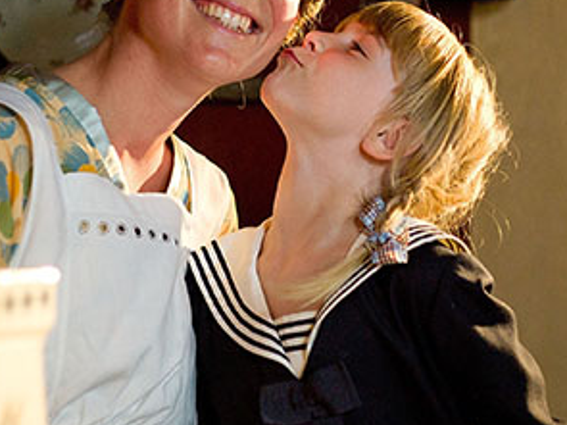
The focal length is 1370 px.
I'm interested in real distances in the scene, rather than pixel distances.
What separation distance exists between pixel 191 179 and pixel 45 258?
1.48 feet

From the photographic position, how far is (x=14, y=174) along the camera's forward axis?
179 cm

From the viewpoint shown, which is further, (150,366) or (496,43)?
(496,43)

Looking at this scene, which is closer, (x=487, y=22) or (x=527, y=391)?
(x=527, y=391)

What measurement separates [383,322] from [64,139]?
1.64 feet

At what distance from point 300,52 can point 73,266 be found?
485 millimetres

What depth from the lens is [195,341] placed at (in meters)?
1.89

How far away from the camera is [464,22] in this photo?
308 cm

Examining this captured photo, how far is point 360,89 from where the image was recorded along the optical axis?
2013mm

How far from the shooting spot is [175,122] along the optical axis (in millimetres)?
2092

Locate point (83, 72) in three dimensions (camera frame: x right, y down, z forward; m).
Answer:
(-0.30, -0.21, 2.07)

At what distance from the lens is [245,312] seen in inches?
72.8

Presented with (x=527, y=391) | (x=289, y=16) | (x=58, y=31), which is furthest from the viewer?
(x=58, y=31)

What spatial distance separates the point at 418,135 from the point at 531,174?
118 centimetres

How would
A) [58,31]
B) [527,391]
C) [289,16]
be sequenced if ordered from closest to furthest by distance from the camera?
1. [527,391]
2. [289,16]
3. [58,31]

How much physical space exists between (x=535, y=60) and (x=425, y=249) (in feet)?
4.61

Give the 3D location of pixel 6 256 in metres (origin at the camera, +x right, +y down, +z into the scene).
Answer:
(-0.35, 0.06, 1.77)

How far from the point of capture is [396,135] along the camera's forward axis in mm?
2028

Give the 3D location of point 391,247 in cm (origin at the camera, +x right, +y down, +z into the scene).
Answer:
(14, 5, 184)

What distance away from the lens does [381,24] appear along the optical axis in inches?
81.3

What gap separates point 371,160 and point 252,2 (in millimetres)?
292

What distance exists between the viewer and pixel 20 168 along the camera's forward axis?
1.79 metres

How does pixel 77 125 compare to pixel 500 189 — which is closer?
pixel 77 125
